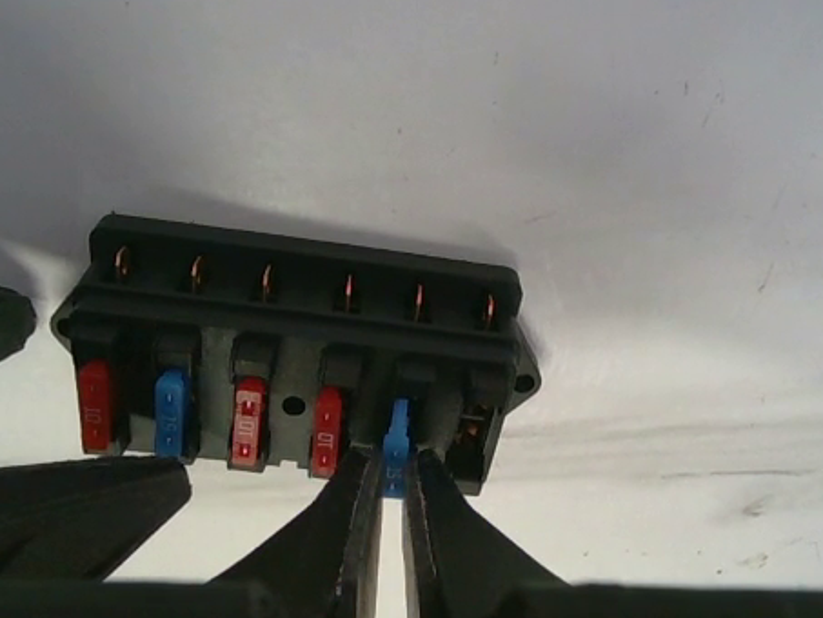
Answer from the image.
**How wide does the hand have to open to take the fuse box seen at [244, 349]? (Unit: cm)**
About 4.8 cm.

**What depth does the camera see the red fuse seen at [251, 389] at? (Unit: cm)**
About 14.1 cm.

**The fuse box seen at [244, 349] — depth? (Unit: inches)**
About 5.5 in.

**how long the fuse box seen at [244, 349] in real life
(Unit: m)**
About 0.108 m.

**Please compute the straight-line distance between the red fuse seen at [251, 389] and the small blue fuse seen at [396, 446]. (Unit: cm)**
About 3.1 cm.

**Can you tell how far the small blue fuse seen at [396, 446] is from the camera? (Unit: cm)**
About 14.5 cm.

